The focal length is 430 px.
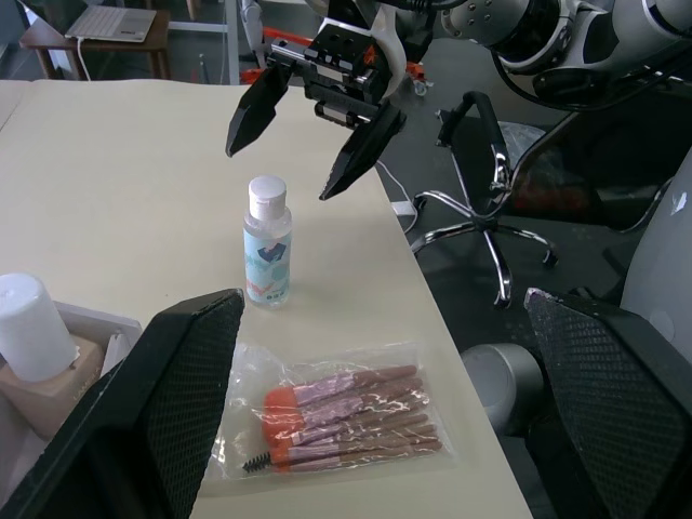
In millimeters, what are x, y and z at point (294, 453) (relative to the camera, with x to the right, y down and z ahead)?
(-29, 113, 244)

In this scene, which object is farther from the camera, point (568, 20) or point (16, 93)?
point (16, 93)

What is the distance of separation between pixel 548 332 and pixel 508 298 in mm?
1260

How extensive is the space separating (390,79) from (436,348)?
0.19 m

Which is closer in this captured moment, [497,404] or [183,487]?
[183,487]

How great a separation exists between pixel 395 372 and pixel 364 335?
0.04m

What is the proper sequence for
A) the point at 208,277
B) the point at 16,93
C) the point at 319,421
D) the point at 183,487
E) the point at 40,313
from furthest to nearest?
the point at 16,93
the point at 208,277
the point at 319,421
the point at 40,313
the point at 183,487

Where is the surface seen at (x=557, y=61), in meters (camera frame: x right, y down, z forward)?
(0.169, -0.157, 0.335)

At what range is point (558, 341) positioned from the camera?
0.09 meters

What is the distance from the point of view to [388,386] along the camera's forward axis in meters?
0.28

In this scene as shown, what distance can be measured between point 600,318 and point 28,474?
8.9cm

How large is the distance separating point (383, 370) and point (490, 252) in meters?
1.25

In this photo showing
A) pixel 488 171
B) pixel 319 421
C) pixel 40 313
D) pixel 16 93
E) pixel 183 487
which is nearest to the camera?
pixel 183 487

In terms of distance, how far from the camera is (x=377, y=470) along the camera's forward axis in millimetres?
245

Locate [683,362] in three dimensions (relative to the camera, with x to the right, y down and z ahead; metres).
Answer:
(0.052, 0.016, 0.064)

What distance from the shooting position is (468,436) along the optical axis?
264 millimetres

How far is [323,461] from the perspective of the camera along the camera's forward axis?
9.65 inches

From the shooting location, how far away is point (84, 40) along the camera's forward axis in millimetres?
1253

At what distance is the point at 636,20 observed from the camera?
0.28 meters

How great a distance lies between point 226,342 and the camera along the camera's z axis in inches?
3.50

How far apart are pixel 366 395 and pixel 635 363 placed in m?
0.22

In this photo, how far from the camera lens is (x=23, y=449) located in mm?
214

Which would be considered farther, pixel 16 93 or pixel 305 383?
pixel 16 93
